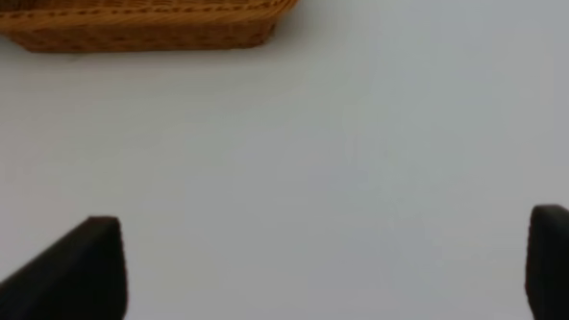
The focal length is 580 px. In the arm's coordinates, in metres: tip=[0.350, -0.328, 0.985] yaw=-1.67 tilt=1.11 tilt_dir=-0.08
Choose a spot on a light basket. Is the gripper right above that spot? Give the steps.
Light basket: at (144, 22)
Going straight down, the gripper lands: below the picture
Error right in the picture ≈ -0.146 m
Error up in the picture ≈ 0.306 m
Picture right, in the arm's axes = (cos(yaw), sin(yaw)) = (cos(-1.67), sin(-1.67)) = (-0.099, -0.995)
Picture up, in the arm's axes = (-sin(yaw), cos(yaw)) = (0.995, -0.099)
Move = error right × picture right + error up × picture up = -0.146 × (-0.099, -0.995) + 0.306 × (0.995, -0.099) = (0.319, 0.115) m
New position = tip + move = (0.350, -0.328) + (0.319, 0.115) = (0.669, -0.213) m
Length of the move = √(0.319² + 0.115²) = 0.339 m
Lined up (within 0.02 m)? 0.339 ≥ 0.02, so no
